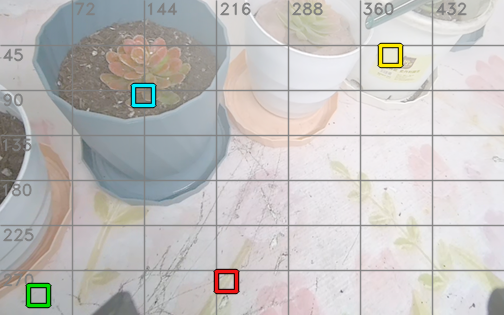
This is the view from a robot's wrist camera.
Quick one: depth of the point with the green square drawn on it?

about 33 centimetres

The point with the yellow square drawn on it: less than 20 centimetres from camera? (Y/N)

N

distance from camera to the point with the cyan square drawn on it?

about 30 centimetres

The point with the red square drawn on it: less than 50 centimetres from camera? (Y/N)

Y

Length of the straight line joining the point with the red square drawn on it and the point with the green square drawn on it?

about 14 centimetres

